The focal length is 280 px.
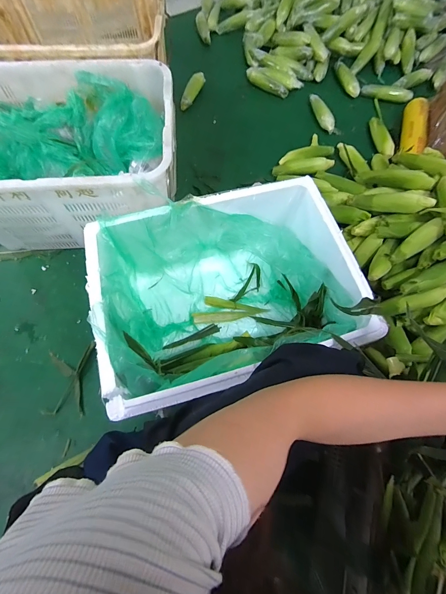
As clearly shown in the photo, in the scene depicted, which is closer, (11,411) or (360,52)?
(11,411)

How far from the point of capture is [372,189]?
1022 millimetres

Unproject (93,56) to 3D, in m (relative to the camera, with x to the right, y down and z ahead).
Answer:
(-0.401, -0.743, 0.868)

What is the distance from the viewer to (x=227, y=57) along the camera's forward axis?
4.579 ft

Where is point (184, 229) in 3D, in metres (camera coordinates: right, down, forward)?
(-0.105, -0.184, 0.759)

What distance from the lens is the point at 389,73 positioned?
1.295m

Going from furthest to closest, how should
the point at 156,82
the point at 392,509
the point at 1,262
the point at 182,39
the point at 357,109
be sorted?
the point at 182,39 > the point at 357,109 > the point at 1,262 > the point at 156,82 > the point at 392,509

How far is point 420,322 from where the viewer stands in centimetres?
83.6

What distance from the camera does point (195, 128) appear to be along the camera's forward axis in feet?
4.033

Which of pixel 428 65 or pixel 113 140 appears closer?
pixel 113 140

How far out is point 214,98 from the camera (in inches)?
50.60

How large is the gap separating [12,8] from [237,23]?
0.986m

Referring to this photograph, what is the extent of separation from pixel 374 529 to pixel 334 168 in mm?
1150

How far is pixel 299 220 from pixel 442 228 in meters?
0.413

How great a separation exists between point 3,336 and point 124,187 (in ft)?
2.040

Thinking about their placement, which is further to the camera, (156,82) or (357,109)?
(357,109)

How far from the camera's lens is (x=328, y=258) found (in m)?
0.714

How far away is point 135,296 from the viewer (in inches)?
34.51

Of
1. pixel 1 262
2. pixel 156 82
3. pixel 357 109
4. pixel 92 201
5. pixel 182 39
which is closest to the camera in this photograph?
pixel 92 201

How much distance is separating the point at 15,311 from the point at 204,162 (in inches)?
34.85

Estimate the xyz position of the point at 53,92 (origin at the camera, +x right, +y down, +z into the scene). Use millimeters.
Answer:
(-550, -662, 910)

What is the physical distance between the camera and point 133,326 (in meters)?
0.748

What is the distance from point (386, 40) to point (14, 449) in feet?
7.030
